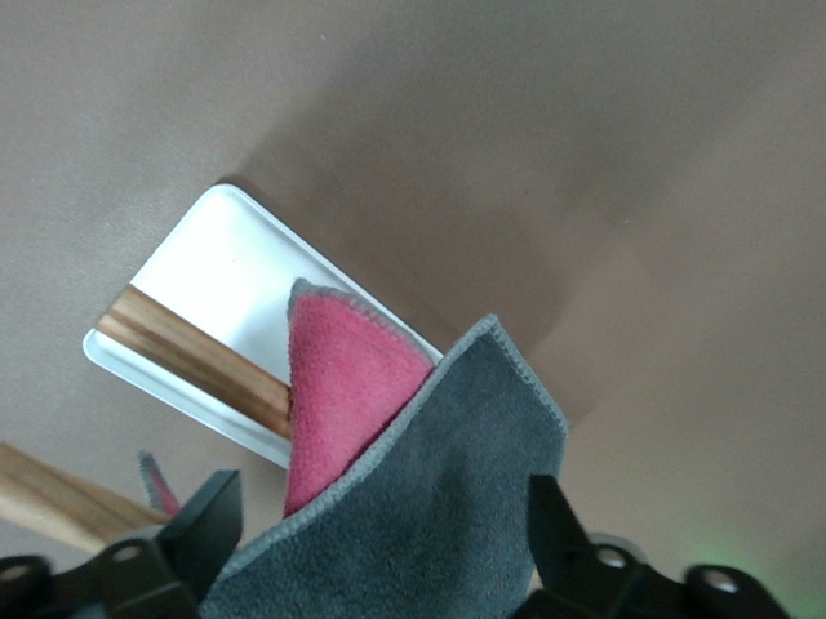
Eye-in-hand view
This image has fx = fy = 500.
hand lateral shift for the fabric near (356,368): left by 8 millimeters
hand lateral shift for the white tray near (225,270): left by 77 millimeters
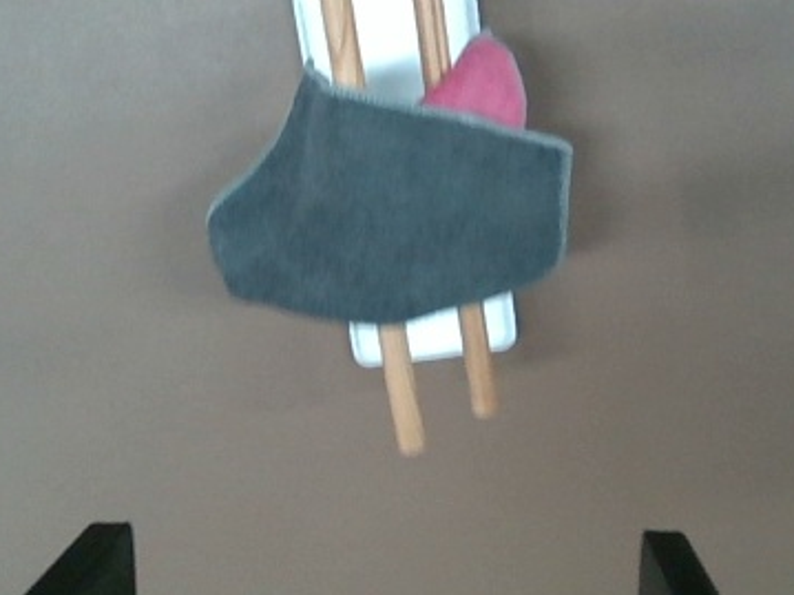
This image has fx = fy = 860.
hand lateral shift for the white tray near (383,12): left by 24 millimeters
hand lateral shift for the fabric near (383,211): left by 18 millimeters
